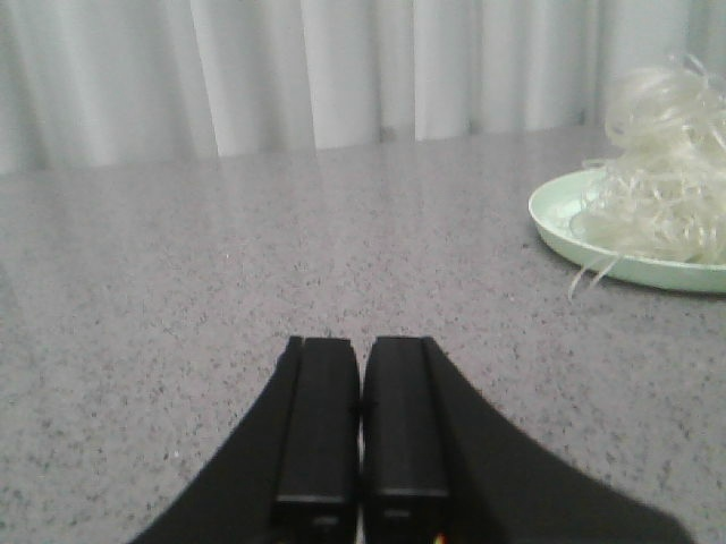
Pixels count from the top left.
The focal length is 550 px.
Question: How far from the camera would you say the spot at pixel (297, 491) is (m)?
Answer: 0.072 meters

Question: How far from the camera would you say the spot at pixel (68, 508) is (m)?
Answer: 0.205 meters

Question: How far from the camera would you say the spot at pixel (340, 71) is (m)?
Answer: 0.674 meters

Question: How far from the camera would you say the spot at pixel (190, 387) is (m)?
Answer: 0.266 meters

Question: How far from the camera would you say the spot at pixel (239, 317) is (m)?
Answer: 0.323 meters

